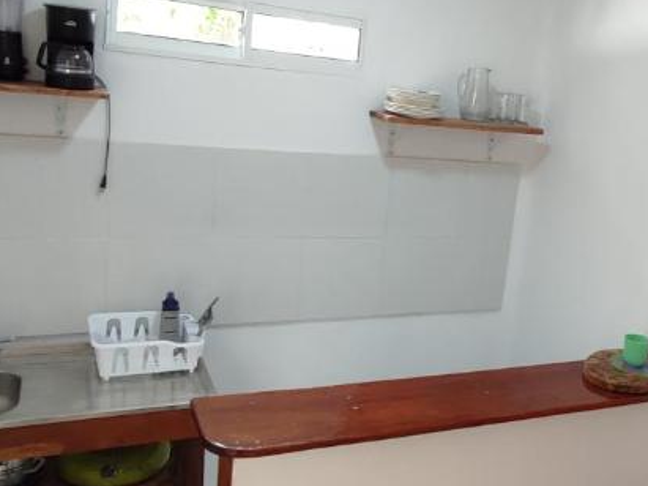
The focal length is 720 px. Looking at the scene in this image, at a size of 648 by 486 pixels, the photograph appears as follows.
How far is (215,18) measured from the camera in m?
2.54

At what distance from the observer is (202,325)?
2620 millimetres

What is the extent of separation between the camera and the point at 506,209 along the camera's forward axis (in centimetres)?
299

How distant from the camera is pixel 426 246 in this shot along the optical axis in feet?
9.61

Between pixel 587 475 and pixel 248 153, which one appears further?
pixel 248 153

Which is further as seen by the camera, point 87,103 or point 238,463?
point 87,103

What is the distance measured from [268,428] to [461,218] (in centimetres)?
148

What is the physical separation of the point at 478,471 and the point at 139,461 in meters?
1.07

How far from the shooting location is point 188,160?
8.57ft

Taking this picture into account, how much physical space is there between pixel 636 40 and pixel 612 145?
376 mm

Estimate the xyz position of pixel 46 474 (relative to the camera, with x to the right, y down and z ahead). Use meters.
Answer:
(-0.79, 0.69, 2.46)

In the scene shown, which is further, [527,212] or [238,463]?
[527,212]

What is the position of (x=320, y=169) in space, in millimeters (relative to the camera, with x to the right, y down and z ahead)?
(4, -271, 2734)

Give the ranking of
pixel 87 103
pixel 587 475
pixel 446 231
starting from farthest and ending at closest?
1. pixel 446 231
2. pixel 87 103
3. pixel 587 475

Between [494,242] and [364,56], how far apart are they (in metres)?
0.94

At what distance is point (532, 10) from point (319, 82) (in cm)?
93

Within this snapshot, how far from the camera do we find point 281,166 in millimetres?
2696

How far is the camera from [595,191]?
98.9 inches

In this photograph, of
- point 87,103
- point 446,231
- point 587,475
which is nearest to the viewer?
point 587,475

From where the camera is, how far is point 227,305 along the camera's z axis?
2762 mm

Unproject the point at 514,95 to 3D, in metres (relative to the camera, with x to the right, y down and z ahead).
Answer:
(0.75, -0.58, 2.74)

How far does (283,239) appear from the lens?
276 centimetres

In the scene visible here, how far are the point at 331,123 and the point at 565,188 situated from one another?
3.04 ft
